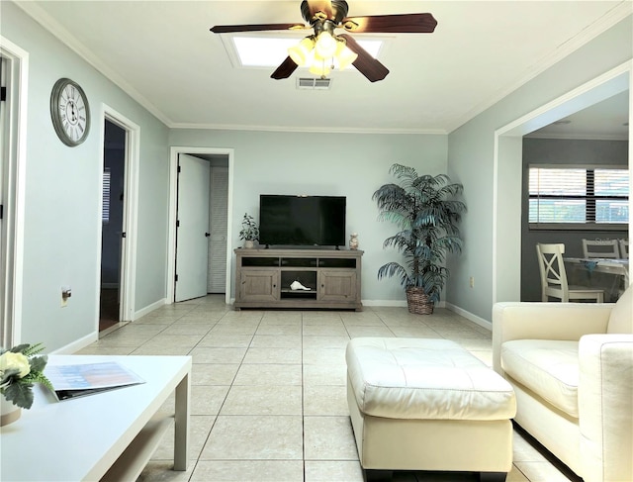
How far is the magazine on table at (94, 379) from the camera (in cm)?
123.6
